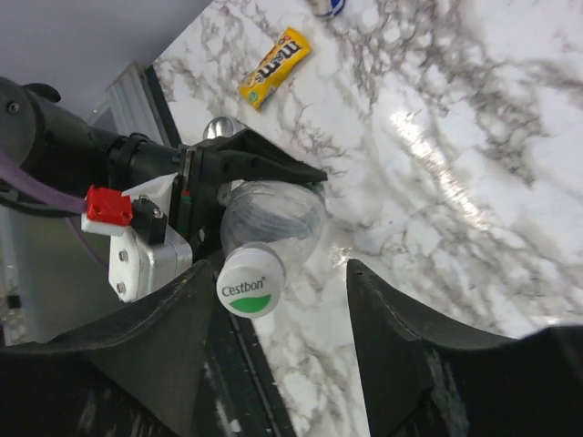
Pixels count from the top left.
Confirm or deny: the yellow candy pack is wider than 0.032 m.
yes
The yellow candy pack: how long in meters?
0.122 m
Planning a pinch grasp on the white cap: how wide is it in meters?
0.030 m
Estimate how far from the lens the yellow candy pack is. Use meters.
0.507 m
